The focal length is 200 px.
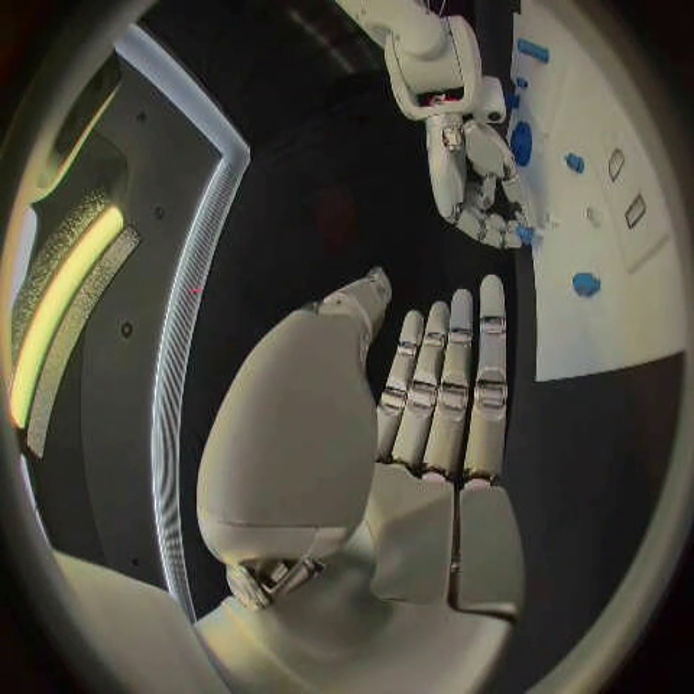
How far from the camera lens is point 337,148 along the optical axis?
813 millimetres

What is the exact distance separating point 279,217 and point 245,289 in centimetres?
33.5

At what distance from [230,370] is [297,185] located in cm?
80.6

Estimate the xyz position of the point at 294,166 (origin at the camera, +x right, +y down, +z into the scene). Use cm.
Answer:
(-32.4, -82.7, 91.6)

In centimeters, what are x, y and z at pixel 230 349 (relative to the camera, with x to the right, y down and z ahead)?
(-56.5, 0.6, 82.3)

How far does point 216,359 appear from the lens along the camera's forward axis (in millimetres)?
857

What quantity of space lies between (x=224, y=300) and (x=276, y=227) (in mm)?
414

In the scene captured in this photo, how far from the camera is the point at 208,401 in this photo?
836 millimetres

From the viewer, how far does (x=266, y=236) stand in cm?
87.1

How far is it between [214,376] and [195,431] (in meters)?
0.32

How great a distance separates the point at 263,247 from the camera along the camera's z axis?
2.825 ft

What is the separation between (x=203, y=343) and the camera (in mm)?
933

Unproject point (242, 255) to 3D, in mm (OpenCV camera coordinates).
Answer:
(-588, -401, 925)

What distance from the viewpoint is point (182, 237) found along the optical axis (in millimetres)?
961

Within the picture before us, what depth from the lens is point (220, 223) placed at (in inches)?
42.89

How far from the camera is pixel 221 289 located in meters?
0.94
